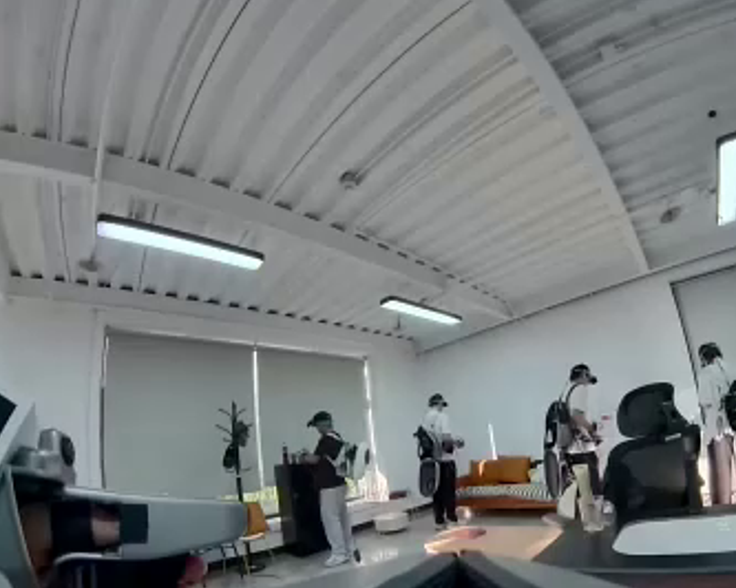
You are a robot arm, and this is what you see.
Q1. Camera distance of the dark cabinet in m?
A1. 0.21 m.

